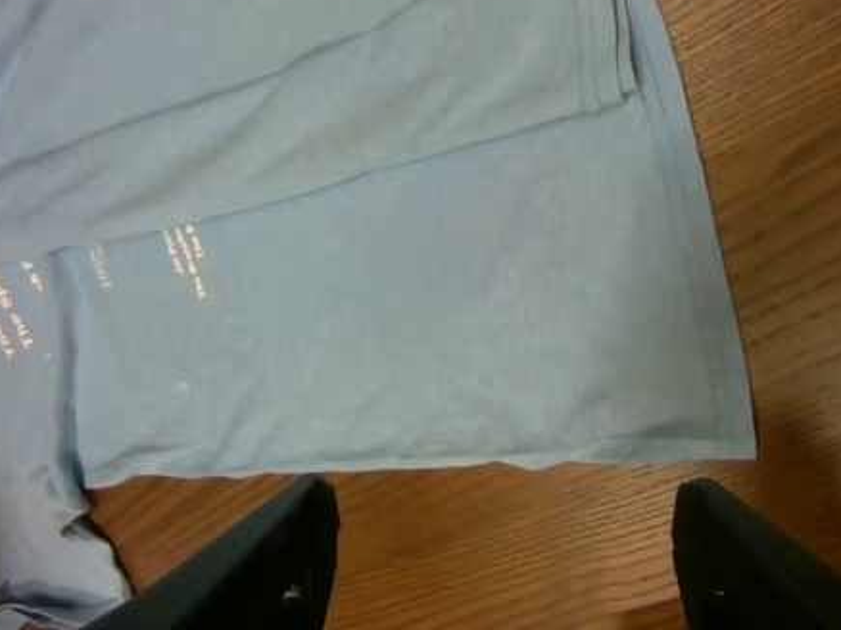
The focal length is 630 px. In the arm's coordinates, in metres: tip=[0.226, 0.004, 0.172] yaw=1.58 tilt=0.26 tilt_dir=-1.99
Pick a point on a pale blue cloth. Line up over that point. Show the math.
Pale blue cloth: pixel (459, 312)
Going straight down, the gripper lands at: (609, 233)
Offset right in the picture ≈ -0.067 m
Offset up in the picture ≈ -0.042 m
Picture right, in the arm's axes = (cos(yaw), sin(yaw)) = (cos(1.58), sin(1.58)) = (-0.009, 1.000)
Picture up, in the arm's axes = (-sin(yaw), cos(yaw)) = (-1.000, -0.009)
Move = offset right * picture right + offset up * picture up = -0.067 * (-0.009, 1.000) + (-0.042) * (-1.000, -0.009) = (0.043, -0.067) m
Target = tip + move = (0.226, 0.004) + (0.043, -0.067) = (0.269, -0.063) m
Distance to move = sqrt(0.043^2 + (-0.067)^2) = 0.080 m
Lined up to begin with (within 0.02 m)? 0.080 >= 0.02, so no
